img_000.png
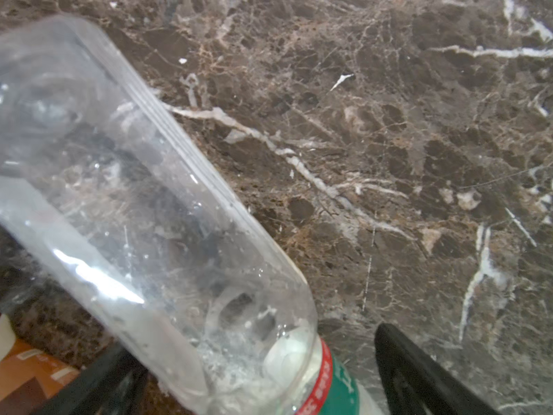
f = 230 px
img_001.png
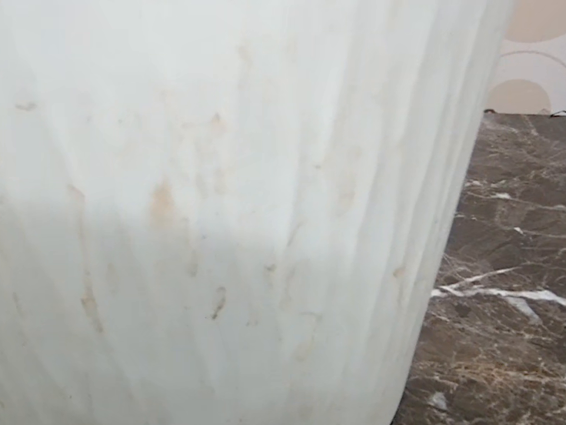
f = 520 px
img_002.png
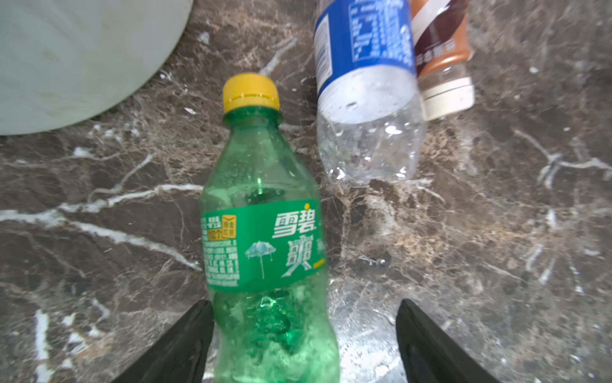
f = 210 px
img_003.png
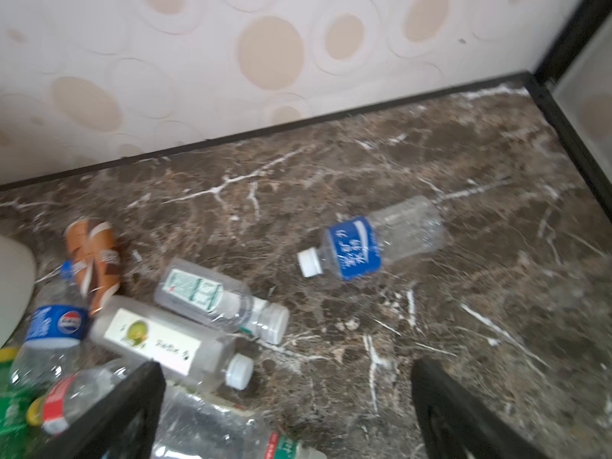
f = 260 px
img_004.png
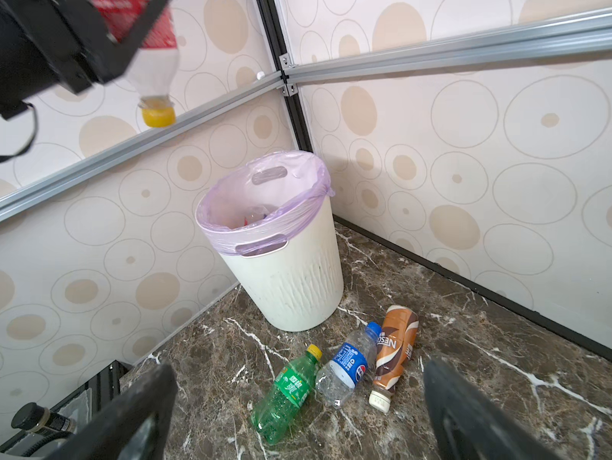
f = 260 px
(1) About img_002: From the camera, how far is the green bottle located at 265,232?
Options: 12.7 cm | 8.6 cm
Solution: 8.6 cm
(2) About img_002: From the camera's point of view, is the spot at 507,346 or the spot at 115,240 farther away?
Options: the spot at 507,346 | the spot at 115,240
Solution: the spot at 507,346
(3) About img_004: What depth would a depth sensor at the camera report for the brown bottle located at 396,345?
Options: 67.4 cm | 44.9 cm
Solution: 44.9 cm
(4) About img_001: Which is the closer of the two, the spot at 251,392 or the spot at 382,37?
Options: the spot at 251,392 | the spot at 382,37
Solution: the spot at 382,37
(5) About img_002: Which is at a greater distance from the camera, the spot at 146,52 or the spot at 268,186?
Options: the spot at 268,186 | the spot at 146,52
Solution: the spot at 146,52
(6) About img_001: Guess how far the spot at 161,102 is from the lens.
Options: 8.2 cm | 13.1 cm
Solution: 8.2 cm
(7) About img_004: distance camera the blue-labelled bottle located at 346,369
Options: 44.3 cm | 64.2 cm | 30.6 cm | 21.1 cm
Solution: 44.3 cm
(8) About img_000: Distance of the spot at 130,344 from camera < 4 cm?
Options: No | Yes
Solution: No
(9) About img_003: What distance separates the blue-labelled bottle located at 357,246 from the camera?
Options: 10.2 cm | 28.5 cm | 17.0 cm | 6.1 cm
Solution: 28.5 cm
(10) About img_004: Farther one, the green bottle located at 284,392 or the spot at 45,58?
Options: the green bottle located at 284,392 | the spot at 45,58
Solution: the green bottle located at 284,392
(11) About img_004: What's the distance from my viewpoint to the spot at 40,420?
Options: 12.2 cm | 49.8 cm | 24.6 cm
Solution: 49.8 cm
